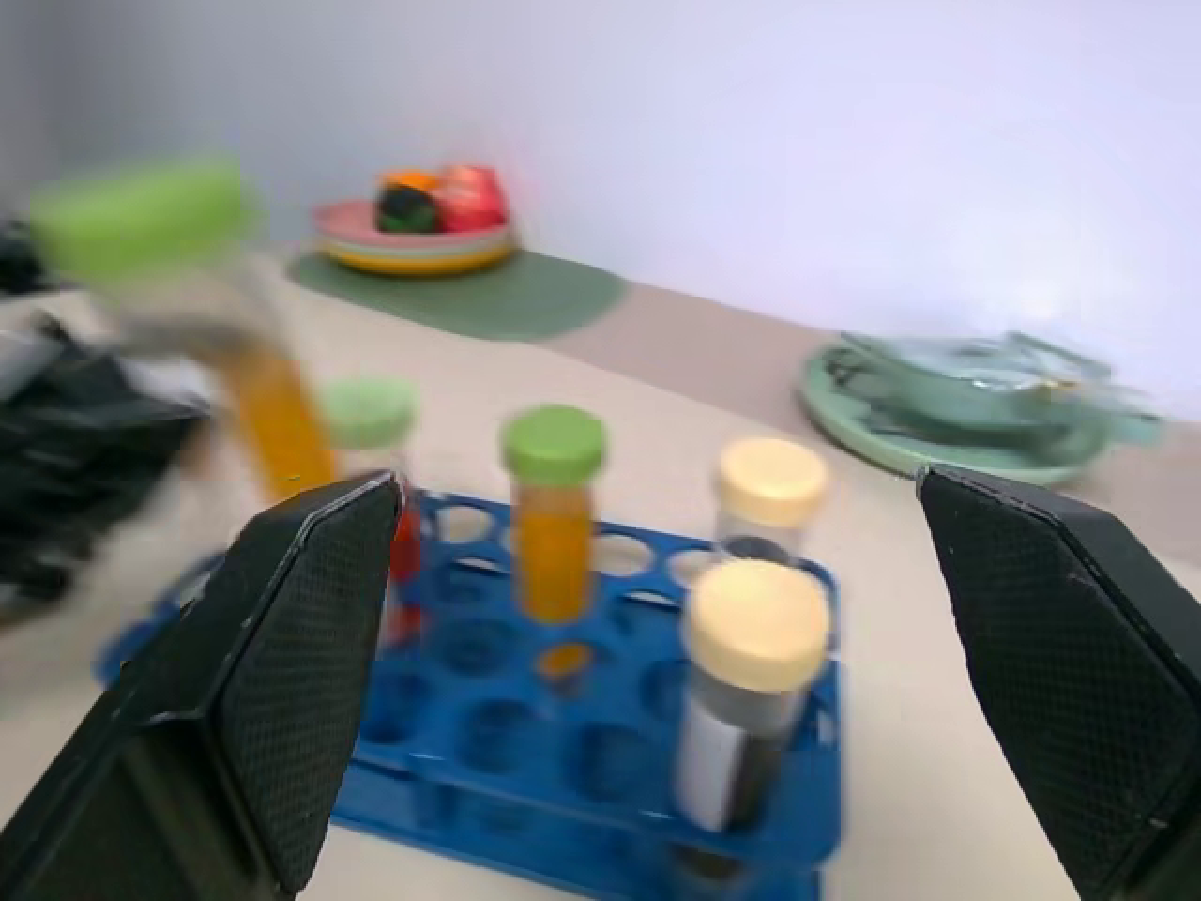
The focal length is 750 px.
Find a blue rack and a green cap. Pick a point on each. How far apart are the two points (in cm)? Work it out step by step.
Blue rack: pixel (490, 768), depth: about 21.8 cm
Green cap: pixel (552, 445), depth: about 23.5 cm
Difference across the image: about 9.7 cm
Depth difference = 23.5 - 21.8 = 1.7 cm
Straight-line distance = sqrt(difference across the image^2 + depth difference^2) = sqrt(9.7^2 + 1.7^2) = 9.8 cm
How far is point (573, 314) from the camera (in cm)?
65.8
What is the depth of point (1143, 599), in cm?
6.1
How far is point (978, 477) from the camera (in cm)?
9.3
